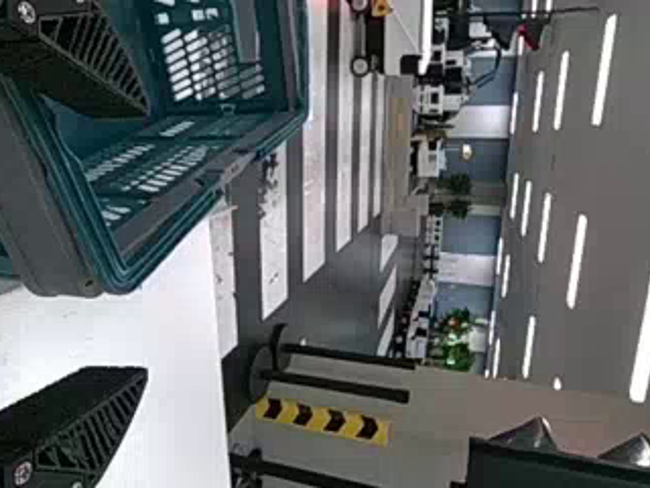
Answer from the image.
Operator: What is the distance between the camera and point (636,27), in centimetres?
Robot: 453.2 centimetres
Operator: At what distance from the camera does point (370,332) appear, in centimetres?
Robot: 659.8 centimetres
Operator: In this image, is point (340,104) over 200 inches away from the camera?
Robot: no
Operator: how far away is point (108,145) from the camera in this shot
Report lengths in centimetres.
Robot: 39.1 centimetres
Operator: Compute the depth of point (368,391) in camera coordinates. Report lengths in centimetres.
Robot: 237.9 centimetres
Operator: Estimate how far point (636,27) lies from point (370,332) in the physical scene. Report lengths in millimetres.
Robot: 4794 millimetres
